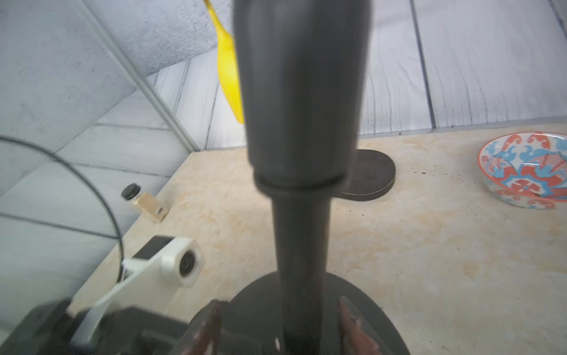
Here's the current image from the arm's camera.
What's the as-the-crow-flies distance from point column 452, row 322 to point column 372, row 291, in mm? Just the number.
85
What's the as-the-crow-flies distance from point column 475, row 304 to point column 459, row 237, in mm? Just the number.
81
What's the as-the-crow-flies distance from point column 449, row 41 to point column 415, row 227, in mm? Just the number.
310
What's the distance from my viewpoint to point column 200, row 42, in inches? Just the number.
19.1
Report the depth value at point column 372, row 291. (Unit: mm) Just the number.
272
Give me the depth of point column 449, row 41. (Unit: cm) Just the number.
34.7
